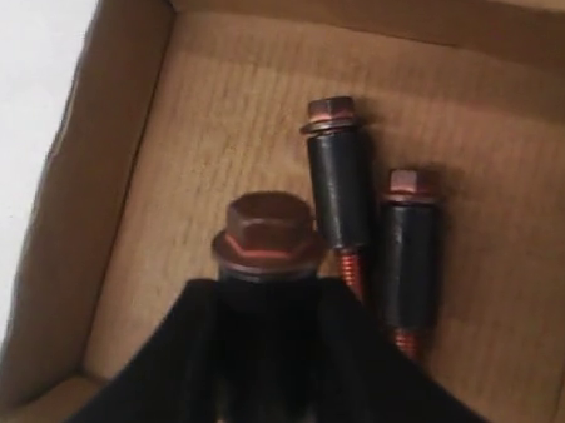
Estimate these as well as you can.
(1) If I'm looking through this camera, how far away is the cardboard box at (79, 232)?
Solution: About 20.6cm
(2) What distance is point (28, 327) from the camera at?
Solution: About 19.5cm
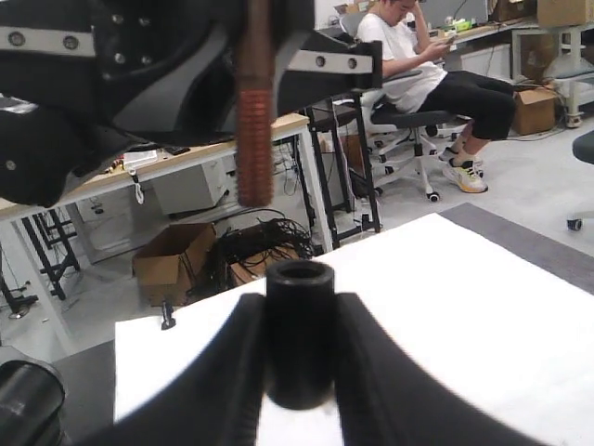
(3) If I'm looking through this camera, how far away is the black sleeve at (299, 363)?
Solution: About 10.7cm
(4) What distance is point (221, 268) from the camera at?
Solution: About 219.7cm
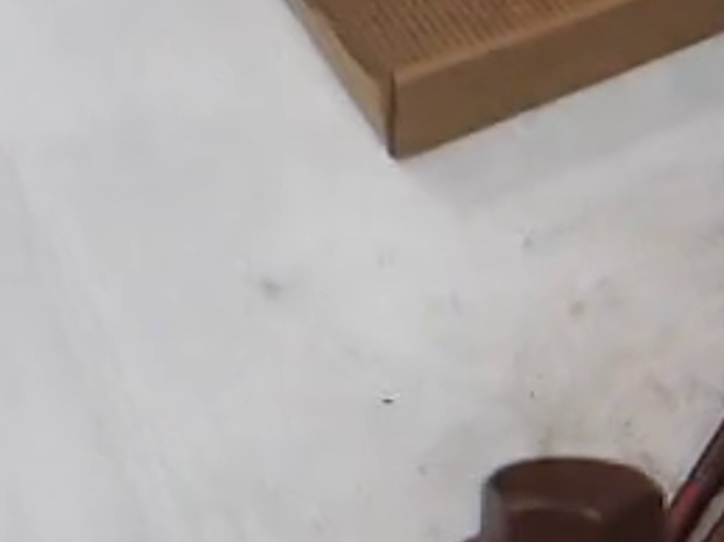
(5) If I'm looking through this camera, how far away is the cardboard box at (591, 40)?
Solution: About 45.3cm
(6) What distance is point (275, 535) from the camera at?
Solution: About 38.4cm
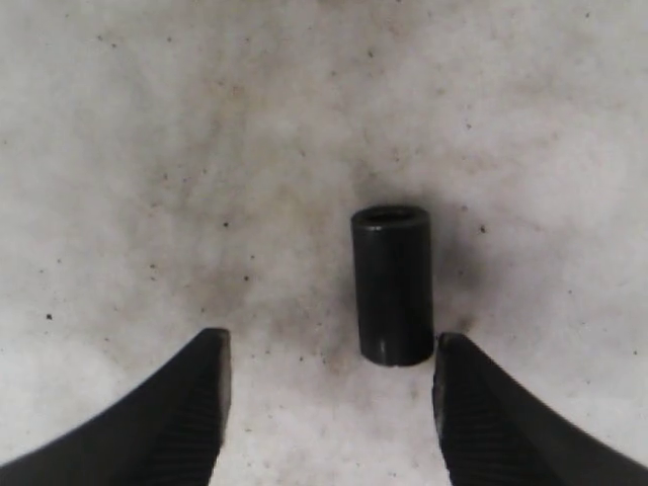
(7) If I'm looking through this camera, how far away is the black sleeve at (394, 285)?
Solution: About 11.1cm
(8) What distance is point (68, 391) from the camera at?
Solution: About 13.9cm
